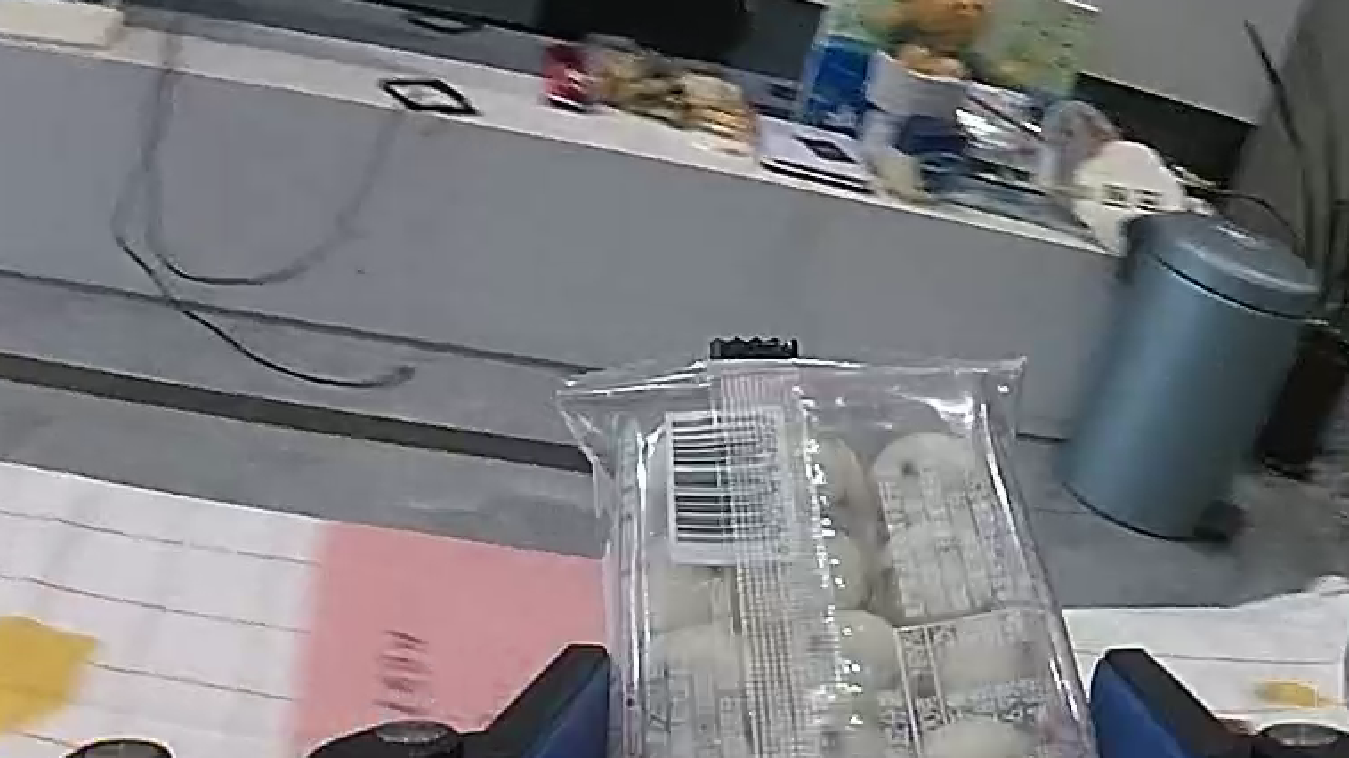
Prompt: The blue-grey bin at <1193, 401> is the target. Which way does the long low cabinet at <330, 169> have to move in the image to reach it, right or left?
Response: right

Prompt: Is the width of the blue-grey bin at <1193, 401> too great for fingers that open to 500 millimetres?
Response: no

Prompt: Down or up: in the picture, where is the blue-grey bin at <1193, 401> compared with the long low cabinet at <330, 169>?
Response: down

